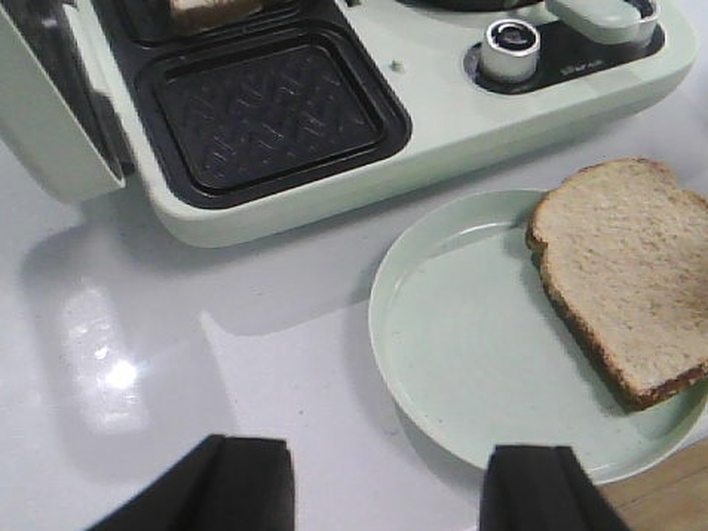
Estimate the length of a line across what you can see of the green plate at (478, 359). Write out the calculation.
Physical size: about 17.6 cm
Edge pixels: (406, 230), (630, 475)
Size in pixels = sqrt((630 - 406)^2 + (475 - 230)^2) = 332 px
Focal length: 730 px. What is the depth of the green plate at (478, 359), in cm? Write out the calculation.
Distance = focal length * physical size / size in pixels = 730 * 17.6 / 332 = 38.7 cm
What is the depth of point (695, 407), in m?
0.382
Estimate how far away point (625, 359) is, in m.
0.374
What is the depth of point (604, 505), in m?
0.098
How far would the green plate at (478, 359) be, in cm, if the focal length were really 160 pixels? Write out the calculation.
Distance = focal length * physical size / size in pixels = 160 * 17.6 / 332 = 8.5 cm
